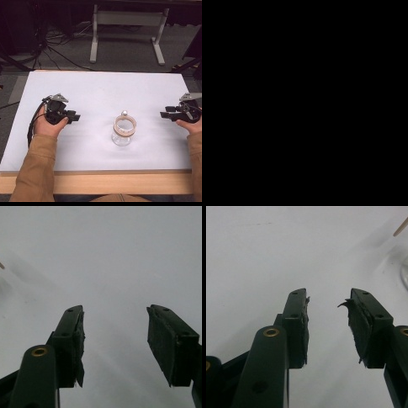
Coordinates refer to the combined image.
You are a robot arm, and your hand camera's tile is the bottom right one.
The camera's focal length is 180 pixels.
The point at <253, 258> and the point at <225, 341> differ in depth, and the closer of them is the point at <225, 341>.
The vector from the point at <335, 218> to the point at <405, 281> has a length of 131 millimetres.
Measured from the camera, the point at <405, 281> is 225 millimetres away.
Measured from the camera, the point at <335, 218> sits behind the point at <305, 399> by 112 millimetres.
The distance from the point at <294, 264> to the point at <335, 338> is 95 millimetres.
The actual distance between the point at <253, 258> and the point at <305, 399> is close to 150 millimetres.
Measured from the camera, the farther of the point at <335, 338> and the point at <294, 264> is the point at <294, 264>.
